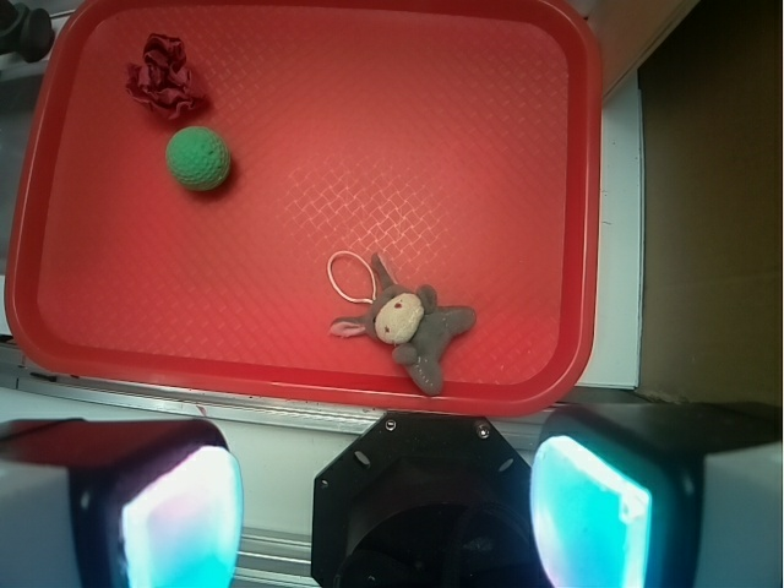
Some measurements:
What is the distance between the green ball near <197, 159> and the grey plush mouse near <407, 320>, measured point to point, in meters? Looks like 0.165 m.
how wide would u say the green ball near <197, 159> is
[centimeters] About 4.1 cm.
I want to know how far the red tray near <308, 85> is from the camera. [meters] Its depth is about 0.288 m.
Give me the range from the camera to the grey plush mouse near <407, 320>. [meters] About 0.241 m.
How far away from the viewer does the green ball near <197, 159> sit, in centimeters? 25.0 cm or so.
